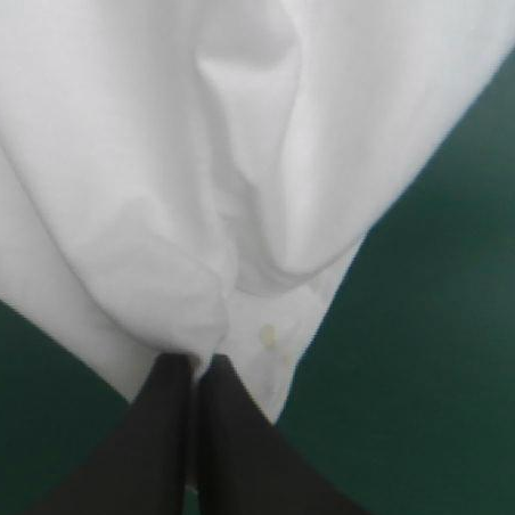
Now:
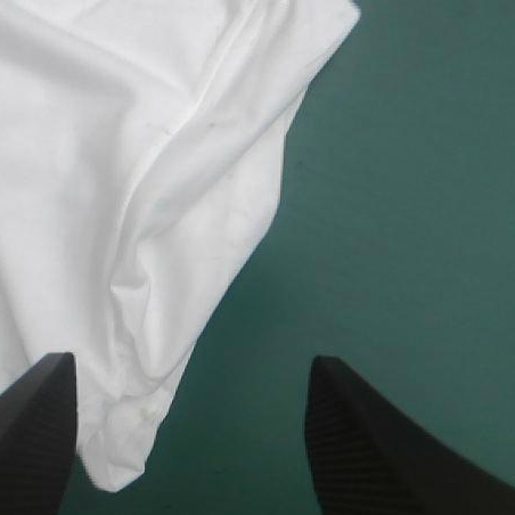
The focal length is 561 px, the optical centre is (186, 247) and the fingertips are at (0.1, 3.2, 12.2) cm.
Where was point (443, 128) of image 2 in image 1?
out of view
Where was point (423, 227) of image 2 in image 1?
out of view
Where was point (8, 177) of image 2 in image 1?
out of view
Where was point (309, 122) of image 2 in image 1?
out of view
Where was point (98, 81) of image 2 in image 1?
out of view
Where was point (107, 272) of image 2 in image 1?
[189, 23]
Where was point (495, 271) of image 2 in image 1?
out of view
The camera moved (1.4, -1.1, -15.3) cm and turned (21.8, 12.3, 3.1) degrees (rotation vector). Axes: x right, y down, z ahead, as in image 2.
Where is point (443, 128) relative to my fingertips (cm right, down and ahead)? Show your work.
In image 1: out of view, so can't triangulate
Estimated depth ≈ 26.6 cm
Right of the camera ≈ 12.0 cm
Down from the camera ≈ -5.6 cm
Offset = (right, down, depth) − fingertips = (12.0, -5.6, 26.6) − (0.1, 3.2, 12.2) = (11.9, -8.8, 14.4) cm
Between the fingers? no
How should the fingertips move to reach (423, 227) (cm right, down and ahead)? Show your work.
In image 1: out of view, so can't triangulate
Estimated depth ≈ 26.9 cm
Right of the camera ≈ 11.2 cm
Down from the camera ≈ -0.9 cm
Offset = (right, down, depth) − fingertips = (11.2, -0.9, 26.9) − (0.1, 3.2, 12.2) = (11.1, -4.1, 14.7) cm
Between the fingers? no
